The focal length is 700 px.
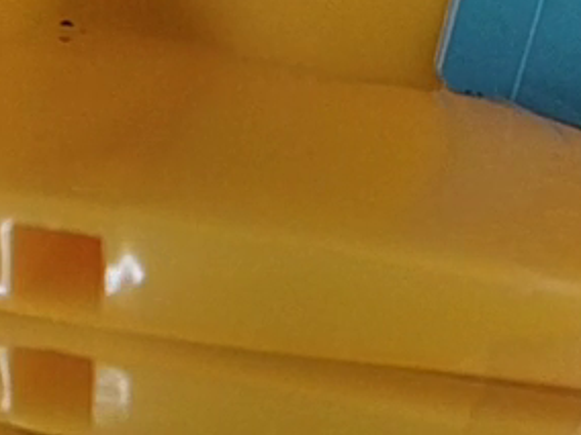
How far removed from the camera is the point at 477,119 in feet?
0.30

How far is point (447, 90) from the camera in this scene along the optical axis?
10.7cm

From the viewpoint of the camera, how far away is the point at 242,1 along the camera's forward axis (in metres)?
0.11

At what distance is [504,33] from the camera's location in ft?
0.33

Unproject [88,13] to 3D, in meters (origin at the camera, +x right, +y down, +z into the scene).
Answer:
(-0.035, -0.036, 0.115)

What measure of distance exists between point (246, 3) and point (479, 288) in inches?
3.22

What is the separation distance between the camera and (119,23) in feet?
0.38

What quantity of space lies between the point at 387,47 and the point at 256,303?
0.08m

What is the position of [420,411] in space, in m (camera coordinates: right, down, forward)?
(0.009, 0.014, 0.047)

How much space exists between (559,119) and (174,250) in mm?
78

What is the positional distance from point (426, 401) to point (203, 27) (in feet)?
0.28

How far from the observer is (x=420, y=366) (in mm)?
47

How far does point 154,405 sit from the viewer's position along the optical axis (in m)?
0.05

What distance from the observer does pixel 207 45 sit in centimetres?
11.6

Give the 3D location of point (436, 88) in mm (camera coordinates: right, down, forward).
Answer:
(24, -21, 112)

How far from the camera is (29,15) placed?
10.4 centimetres
